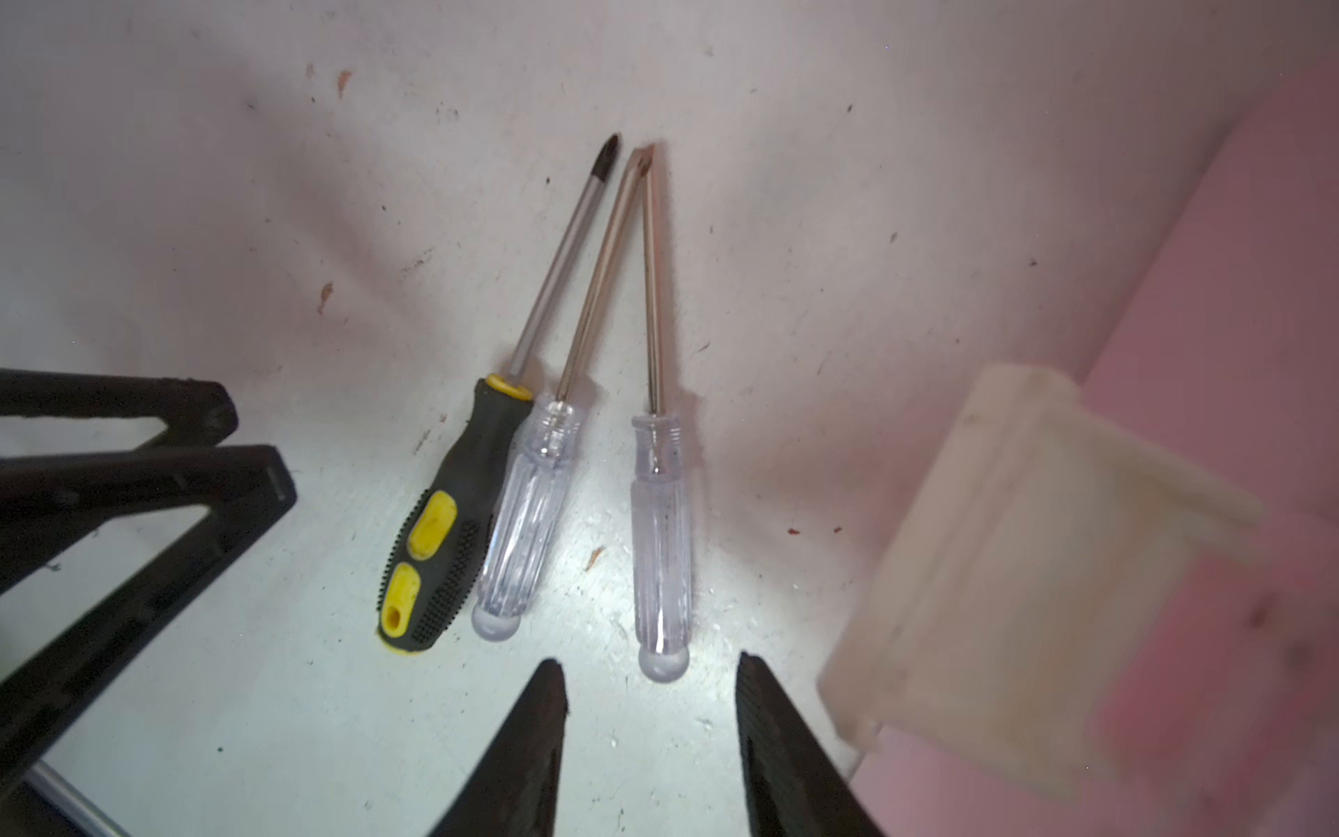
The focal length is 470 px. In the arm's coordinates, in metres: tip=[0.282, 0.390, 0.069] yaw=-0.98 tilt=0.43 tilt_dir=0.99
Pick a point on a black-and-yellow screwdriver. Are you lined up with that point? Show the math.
Black-and-yellow screwdriver: at (439, 550)
Where the gripper would land: (668, 575)
Error right in the image ~ -0.063 m
Error up in the image ~ 0.011 m
Image right, in the arm's axes = (cos(yaw), sin(yaw)) = (cos(-0.98), sin(-0.98)) = (0.557, -0.830)
Image up, in the arm's axes = (-sin(yaw), cos(yaw)) = (0.830, 0.557)
Move = error right * image right + error up * image up = -0.063 * (0.557, -0.830) + 0.011 * (0.830, 0.557) = (-0.026, 0.058) m
New position = tip + move = (0.282, 0.390) + (-0.026, 0.058) = (0.256, 0.448) m
Distance to move = sqrt((-0.026)**2 + 0.058**2) = 0.064 m
Lined up (within 0.02 m)? 0.064 >= 0.02, so no
